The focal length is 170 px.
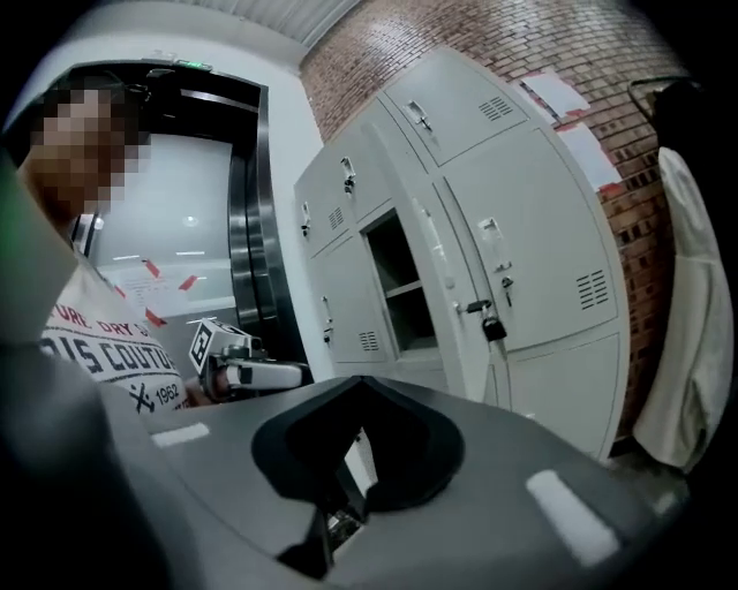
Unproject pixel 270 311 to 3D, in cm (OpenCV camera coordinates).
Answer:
(-39.2, 7.8, 64.0)

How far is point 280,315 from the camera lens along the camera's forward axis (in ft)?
2.021

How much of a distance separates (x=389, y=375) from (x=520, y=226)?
20.44 inches

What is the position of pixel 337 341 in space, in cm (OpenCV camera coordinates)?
(-12.2, 19.3, 65.8)

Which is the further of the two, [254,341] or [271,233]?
[271,233]

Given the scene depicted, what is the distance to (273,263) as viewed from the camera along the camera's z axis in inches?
25.51

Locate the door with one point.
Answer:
(444, 301)

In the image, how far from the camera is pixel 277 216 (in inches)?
28.79

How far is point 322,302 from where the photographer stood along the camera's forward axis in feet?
2.284

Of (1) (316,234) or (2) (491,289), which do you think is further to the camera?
(1) (316,234)

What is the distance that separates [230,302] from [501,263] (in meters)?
0.964

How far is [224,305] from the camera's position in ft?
2.092

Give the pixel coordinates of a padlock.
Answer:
[492, 327]

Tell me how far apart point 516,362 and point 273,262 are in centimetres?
83.2

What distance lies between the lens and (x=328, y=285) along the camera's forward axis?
663 millimetres

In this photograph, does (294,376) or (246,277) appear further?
(246,277)

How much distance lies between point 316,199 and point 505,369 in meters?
0.851

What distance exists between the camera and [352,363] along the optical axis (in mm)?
618

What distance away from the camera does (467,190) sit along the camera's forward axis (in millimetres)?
324
